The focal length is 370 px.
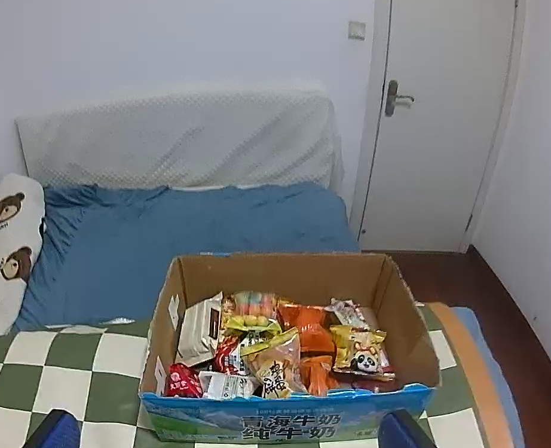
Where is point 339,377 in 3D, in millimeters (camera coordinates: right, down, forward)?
(89, 198, 451)

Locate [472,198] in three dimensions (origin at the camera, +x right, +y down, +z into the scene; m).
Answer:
(1.223, -0.212, 2.060)

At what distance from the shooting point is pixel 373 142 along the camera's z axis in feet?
5.972

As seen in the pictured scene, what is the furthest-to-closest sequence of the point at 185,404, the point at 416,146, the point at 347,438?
the point at 416,146, the point at 347,438, the point at 185,404

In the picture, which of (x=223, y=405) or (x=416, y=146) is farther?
(x=416, y=146)

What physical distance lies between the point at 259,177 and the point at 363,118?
23.49 inches

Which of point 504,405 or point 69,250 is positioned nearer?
point 504,405

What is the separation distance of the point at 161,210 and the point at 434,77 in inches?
58.05

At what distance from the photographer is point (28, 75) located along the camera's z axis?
1353 mm

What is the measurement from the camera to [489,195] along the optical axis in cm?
203.0

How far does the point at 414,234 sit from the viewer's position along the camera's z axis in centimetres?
215.4

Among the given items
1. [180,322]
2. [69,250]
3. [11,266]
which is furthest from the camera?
[69,250]

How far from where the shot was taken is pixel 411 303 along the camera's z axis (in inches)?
18.40

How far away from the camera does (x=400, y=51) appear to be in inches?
61.84

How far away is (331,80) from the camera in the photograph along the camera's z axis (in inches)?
64.37

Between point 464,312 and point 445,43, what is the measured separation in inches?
58.88

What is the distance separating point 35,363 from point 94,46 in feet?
4.818

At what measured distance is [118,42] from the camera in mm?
1395

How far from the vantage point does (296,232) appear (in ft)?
4.610

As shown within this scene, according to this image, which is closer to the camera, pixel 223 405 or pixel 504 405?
pixel 223 405

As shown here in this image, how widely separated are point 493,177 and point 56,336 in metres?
2.303

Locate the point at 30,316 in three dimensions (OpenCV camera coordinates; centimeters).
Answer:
(-77.6, 26.3, 94.9)

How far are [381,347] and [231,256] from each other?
26.4 centimetres
